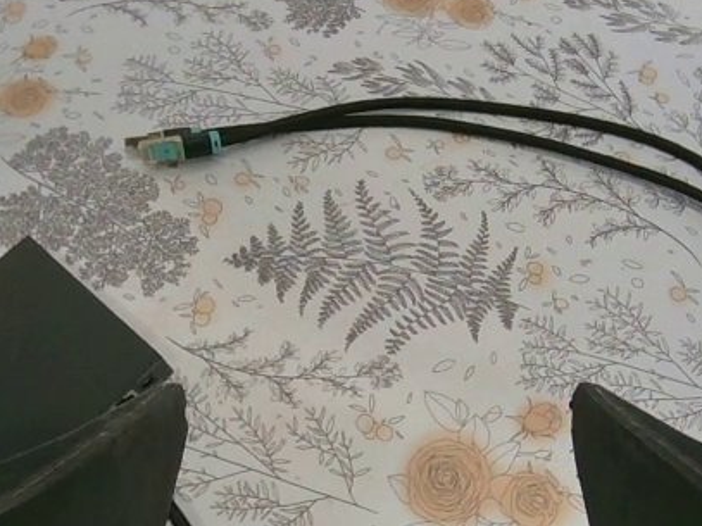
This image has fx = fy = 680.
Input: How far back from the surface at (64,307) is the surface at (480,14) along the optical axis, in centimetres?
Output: approximately 11.5 centimetres
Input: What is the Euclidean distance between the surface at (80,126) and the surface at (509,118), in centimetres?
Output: approximately 25.5 centimetres
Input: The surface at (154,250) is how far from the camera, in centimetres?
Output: approximately 37.5 centimetres
